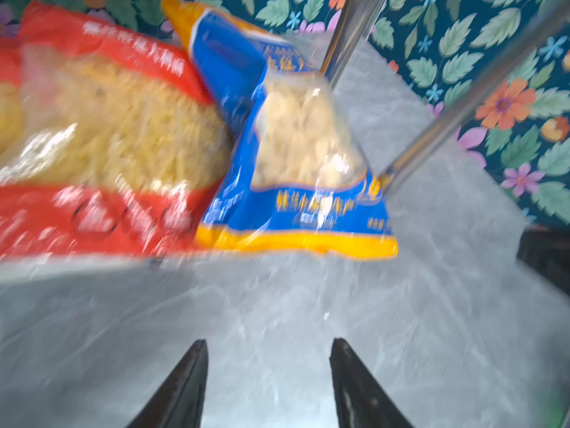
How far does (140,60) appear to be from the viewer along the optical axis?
0.191m

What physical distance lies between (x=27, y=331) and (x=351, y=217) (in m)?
0.288

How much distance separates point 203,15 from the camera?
200 mm

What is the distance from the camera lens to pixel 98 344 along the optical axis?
19.8 cm

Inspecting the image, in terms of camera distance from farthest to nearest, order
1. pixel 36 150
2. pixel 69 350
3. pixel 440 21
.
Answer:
1. pixel 440 21
2. pixel 69 350
3. pixel 36 150

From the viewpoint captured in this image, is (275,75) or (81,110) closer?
(81,110)

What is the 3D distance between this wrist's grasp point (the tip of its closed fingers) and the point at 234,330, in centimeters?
16.0

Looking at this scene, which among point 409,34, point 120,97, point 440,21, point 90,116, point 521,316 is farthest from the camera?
point 409,34

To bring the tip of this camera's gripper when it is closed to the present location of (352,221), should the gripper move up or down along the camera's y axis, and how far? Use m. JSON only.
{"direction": "up", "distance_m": 0.046}

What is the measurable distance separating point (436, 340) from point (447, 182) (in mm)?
266

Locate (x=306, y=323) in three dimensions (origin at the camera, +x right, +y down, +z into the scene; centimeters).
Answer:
(2.2, 11.2, 26.0)

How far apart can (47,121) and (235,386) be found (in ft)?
0.772

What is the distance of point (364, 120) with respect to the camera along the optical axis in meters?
0.458

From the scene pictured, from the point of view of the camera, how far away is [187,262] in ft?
0.821

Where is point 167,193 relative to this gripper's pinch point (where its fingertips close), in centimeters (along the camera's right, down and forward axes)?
(-7.6, -6.5, 6.9)

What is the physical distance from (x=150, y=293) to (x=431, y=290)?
34.3 centimetres

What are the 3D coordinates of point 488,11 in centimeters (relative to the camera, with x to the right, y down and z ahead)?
(37.8, -35.1, 47.1)

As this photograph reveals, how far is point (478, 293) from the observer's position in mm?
350

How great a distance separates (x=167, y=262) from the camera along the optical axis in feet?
0.802

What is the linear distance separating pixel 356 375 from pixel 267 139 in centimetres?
15.2

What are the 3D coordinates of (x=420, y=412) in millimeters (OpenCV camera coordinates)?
(141, 194, 254)

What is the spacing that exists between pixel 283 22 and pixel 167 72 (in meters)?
0.440

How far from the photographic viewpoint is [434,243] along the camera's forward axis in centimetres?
36.8

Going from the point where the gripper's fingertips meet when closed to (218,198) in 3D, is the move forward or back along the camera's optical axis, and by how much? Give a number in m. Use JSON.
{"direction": "forward", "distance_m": 0.059}

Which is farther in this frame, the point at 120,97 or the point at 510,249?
the point at 510,249

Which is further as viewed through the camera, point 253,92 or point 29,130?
point 253,92

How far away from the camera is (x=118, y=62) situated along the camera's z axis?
179 mm
